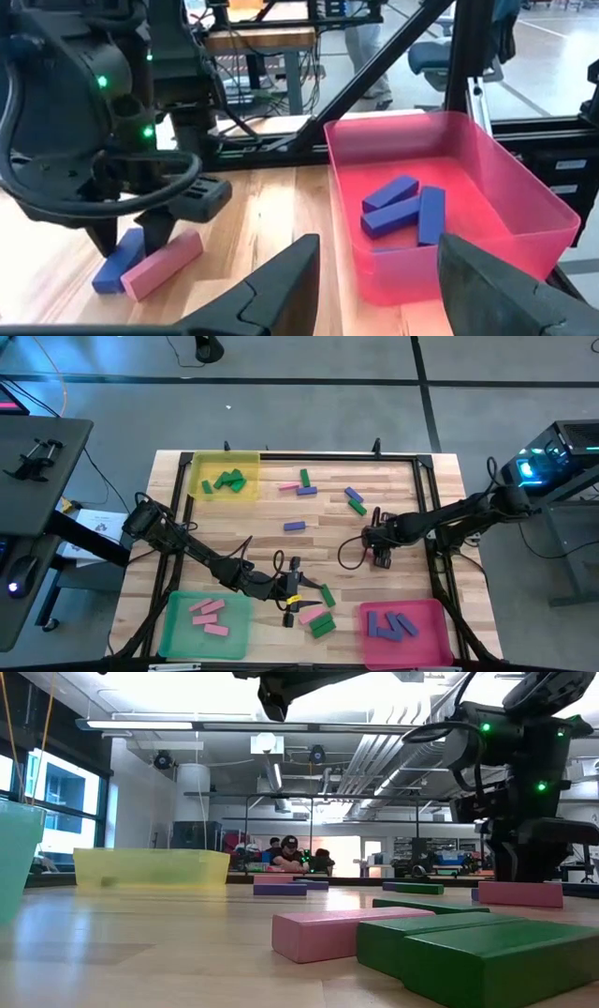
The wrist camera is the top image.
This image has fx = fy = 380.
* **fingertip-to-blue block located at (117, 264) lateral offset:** left: 0.223 metres
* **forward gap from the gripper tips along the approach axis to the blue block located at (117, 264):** 0.199 metres
